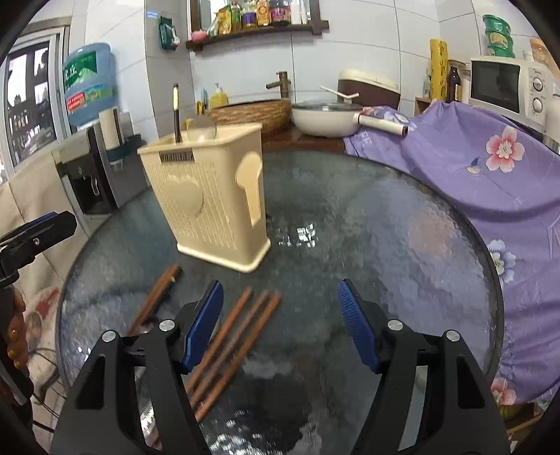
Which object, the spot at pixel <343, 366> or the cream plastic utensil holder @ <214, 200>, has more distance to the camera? The cream plastic utensil holder @ <214, 200>.
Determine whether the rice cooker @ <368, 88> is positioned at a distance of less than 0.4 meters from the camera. No.
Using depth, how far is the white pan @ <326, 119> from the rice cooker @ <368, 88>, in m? 0.317 meters.
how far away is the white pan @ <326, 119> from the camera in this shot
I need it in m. 0.675 meters.
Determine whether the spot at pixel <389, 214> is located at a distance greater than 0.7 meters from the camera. No.
